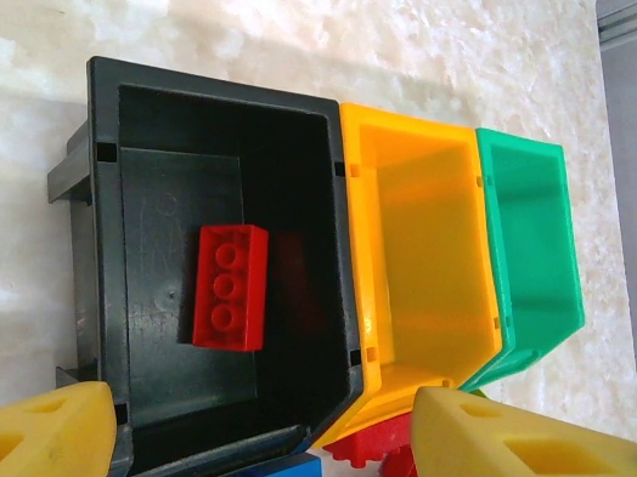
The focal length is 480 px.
Carrying the red plastic brick at (234,249) to the orange-yellow bin at (417,211) means a horizontal move to the right in the frame.
Horizontal move in the image needed to bring the black plastic bin at (176,152) to the orange-yellow bin at (417,211): right.
Vertical direction in the photo, the black plastic bin at (176,152) to the red plastic brick at (234,249): down.
